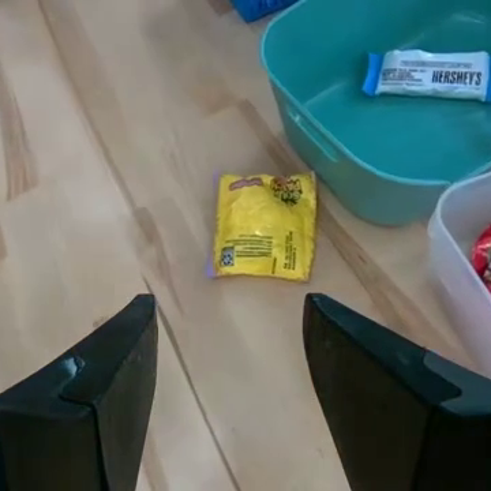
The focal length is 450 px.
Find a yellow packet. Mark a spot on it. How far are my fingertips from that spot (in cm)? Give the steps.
Where the fingertips would meet: pixel (241, 319), depth: about 10.9 cm
Yellow packet: pixel (269, 225), depth: about 28.0 cm
Forward = object depth - fingertip depth = 28.0 - 10.9 = 17.1 cm
Right of the fingertips: about 3.4 cm
Down from the fingertips: about -3.0 cm
Total distance = sqrt(forward^2 + right^2 + down^2) = sqrt(17.1^2 + 3.4^2 + (-3.0)^2) = 17.7 cm
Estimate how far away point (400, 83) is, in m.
0.31
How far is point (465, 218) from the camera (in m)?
0.24
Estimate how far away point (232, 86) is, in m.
0.36
